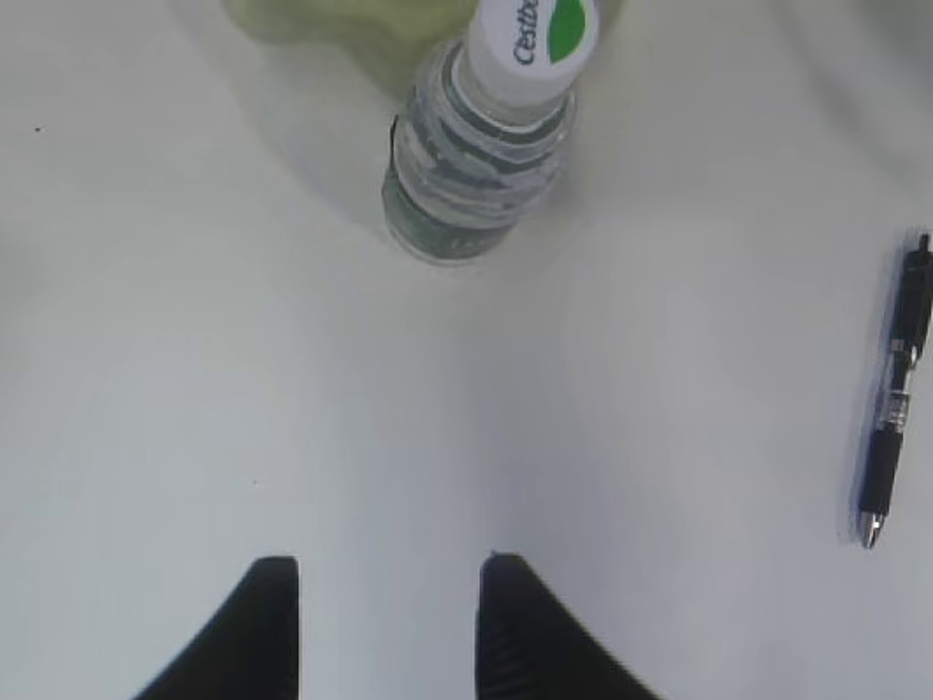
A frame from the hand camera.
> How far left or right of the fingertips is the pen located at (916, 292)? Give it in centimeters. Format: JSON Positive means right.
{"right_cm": 24.4}
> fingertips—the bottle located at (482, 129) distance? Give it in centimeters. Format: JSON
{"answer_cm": 17.9}
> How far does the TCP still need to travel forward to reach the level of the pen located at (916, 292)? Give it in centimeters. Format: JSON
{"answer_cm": 29.0}
